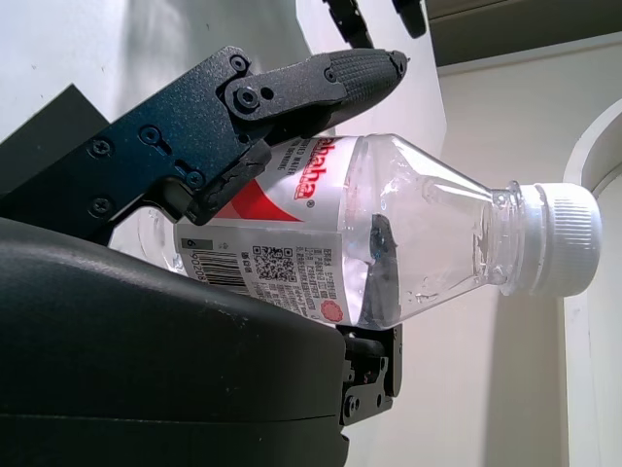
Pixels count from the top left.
Question: From this vantage point, how far off is the point at (69, 83)?
Answer: 19.1 centimeters

Question: If I'm looking through this camera, how far away is the point at (138, 39)?
Answer: 22.3 centimeters

Question: Can you tell me which is farther away, the point at (251, 35) or the point at (174, 29)?
Answer: the point at (251, 35)

Question: The point at (183, 66) or the point at (121, 40): which one is farther away from the camera?
Answer: the point at (183, 66)

Question: What is the direct line distance between the point at (133, 23) and the point at (251, 35)?
Answer: 11.2 centimeters

Question: Given 30 centimeters, is the point at (133, 23) nearer the camera than that?
Answer: yes

